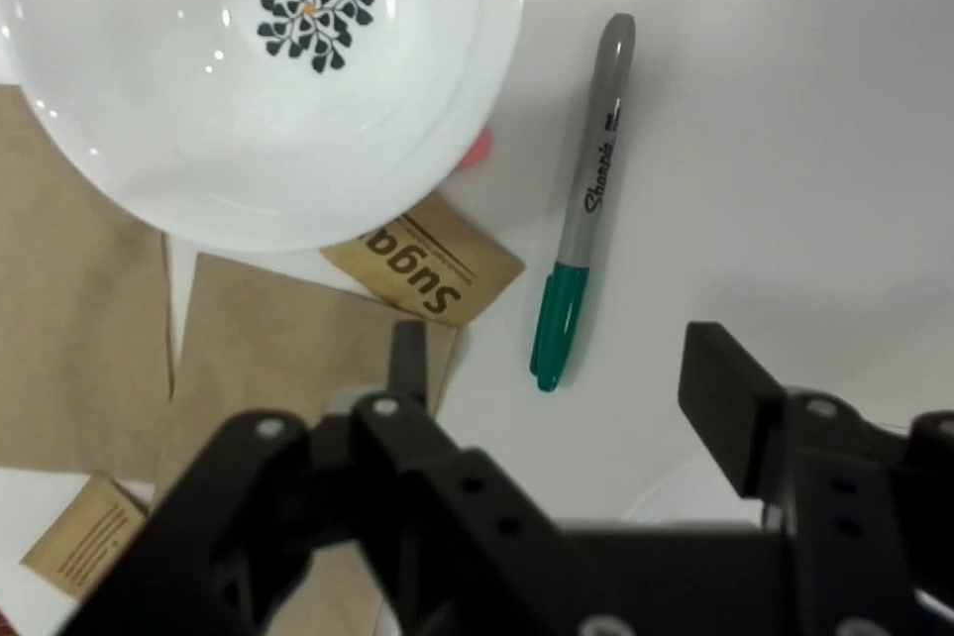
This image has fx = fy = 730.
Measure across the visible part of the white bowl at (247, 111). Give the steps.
Physical size ≈ 13.6 cm
Opposite edges: (22, 87), (500, 87)
Size in the image = 500 − 22 = 478 px
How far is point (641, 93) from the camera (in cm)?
25.2
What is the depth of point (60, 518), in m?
0.32
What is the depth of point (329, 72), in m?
0.26
